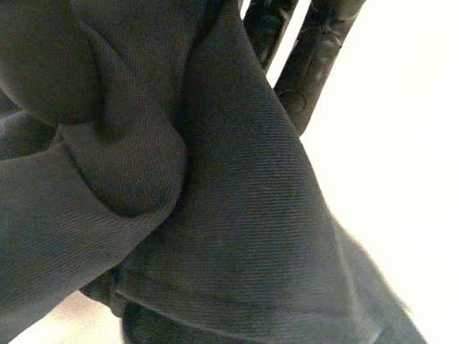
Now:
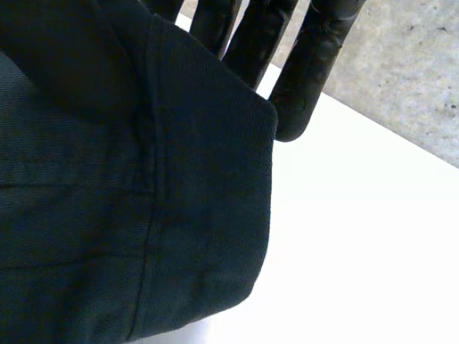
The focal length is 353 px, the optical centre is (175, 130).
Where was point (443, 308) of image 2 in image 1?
out of view
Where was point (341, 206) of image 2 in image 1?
out of view
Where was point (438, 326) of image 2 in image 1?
out of view
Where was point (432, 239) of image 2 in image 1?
out of view
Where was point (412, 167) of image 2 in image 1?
out of view
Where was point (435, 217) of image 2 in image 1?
out of view
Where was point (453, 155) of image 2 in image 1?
out of view
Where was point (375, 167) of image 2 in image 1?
out of view
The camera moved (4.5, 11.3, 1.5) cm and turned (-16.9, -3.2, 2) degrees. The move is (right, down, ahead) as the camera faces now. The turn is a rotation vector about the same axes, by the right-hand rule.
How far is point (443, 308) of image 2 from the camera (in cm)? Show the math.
Same point in image 1: out of view, so can't triangulate
Estimated depth ≈ 24.3 cm
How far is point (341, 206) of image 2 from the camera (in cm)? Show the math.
Same point in image 1: out of view, so can't triangulate
Estimated depth ≈ 30.8 cm
